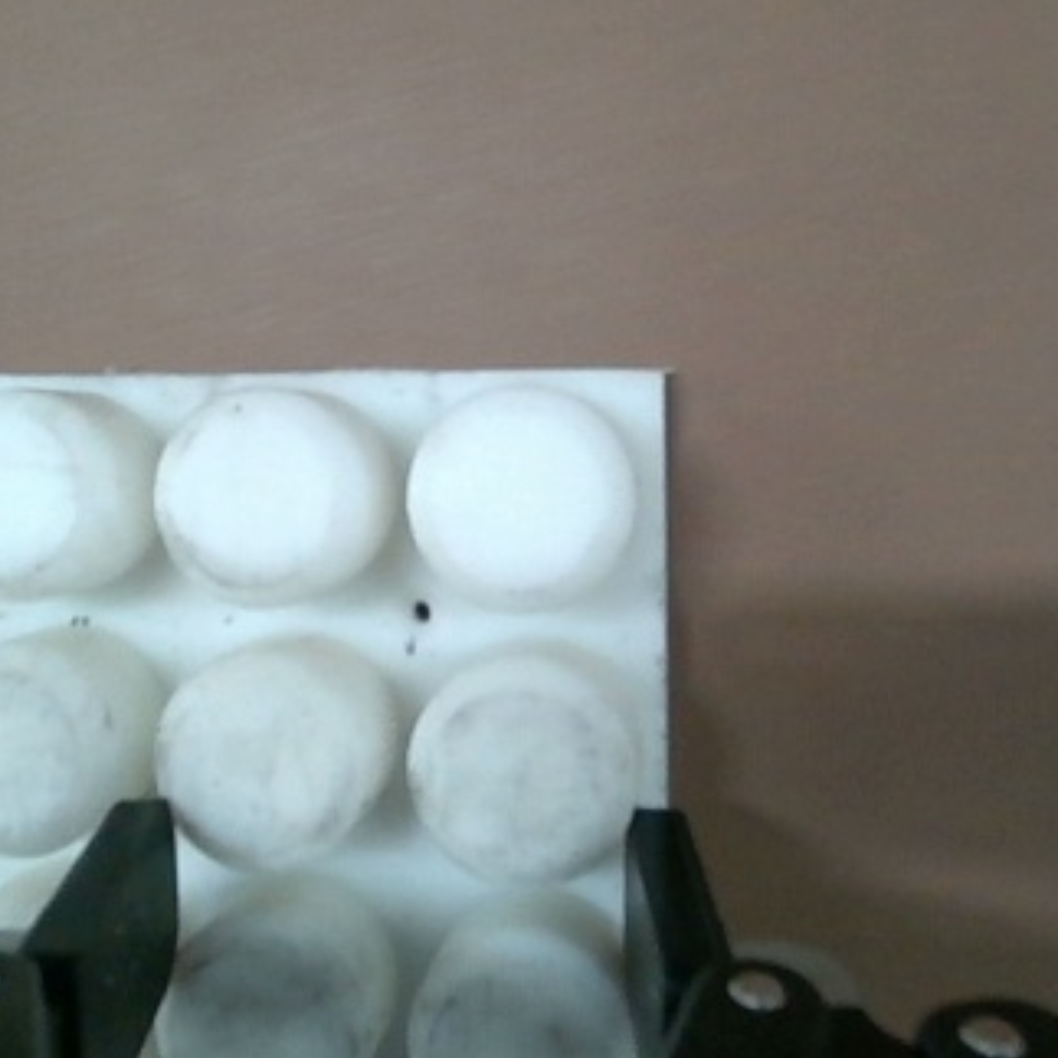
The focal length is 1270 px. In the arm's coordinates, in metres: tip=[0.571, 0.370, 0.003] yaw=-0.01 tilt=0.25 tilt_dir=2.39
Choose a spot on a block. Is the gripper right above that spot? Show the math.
Block: pixel (345, 614)
Spot straight below the gripper: (406, 869)
Error right in the picture ≈ -0.006 m
Error up in the picture ≈ 0.034 m
Picture right, in the arm's axes = (cos(yaw), sin(yaw)) = (cos(-0.01), sin(-0.01)) = (1.000, -0.010)
Picture up, in the arm's axes = (-sin(yaw), cos(yaw)) = (0.010, 1.000)
Move = error right × picture right + error up × picture up = -0.006 × (1.000, -0.010) + 0.034 × (0.010, 1.000) = (-0.006, 0.034) m
Target = tip + move = (0.571, 0.370) + (-0.006, 0.034) = (0.565, 0.404) m
Distance to move = √((-0.006)² + 0.034²) = 0.035 m
Lined up (within 0.02 m)? 0.035 ≥ 0.02, so no
